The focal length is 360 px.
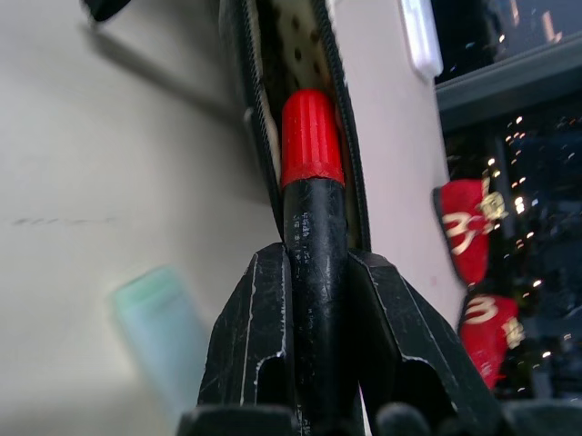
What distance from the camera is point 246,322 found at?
0.064 m

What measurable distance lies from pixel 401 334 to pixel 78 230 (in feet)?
0.350

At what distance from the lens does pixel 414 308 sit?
0.222 ft

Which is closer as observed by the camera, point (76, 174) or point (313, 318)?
point (313, 318)

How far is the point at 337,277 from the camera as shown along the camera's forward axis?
0.085 metres

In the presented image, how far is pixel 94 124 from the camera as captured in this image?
0.131 metres

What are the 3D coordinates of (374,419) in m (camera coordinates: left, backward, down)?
(-0.017, -0.068, 0.039)

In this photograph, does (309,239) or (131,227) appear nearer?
(309,239)

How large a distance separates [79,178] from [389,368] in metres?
0.115

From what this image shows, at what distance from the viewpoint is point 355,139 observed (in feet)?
0.356

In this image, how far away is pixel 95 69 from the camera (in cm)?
13.6

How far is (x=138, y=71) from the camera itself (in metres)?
0.151

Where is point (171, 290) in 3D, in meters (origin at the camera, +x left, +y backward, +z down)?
(0.045, -0.139, 0.028)

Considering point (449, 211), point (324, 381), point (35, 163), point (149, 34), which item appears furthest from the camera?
point (449, 211)

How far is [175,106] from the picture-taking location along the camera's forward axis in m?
0.165

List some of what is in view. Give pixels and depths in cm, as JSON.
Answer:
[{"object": "red marker", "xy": [312, 136], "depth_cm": 10.5}]

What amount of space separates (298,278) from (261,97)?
58 mm

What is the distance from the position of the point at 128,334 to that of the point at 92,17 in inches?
4.55
